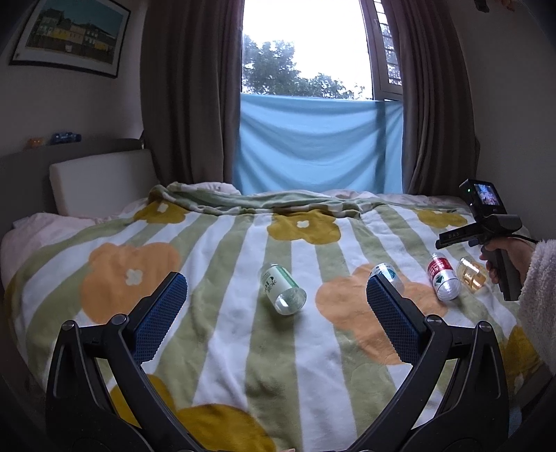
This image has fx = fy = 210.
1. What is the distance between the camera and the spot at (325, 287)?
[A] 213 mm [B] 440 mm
B
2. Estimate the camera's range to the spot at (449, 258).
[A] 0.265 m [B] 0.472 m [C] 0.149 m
B
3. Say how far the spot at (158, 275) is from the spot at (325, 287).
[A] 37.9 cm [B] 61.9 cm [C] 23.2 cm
A
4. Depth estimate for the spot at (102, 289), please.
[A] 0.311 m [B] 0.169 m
A
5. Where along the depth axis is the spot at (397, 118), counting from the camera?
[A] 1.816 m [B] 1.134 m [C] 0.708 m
B
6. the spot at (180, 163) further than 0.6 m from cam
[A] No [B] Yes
B
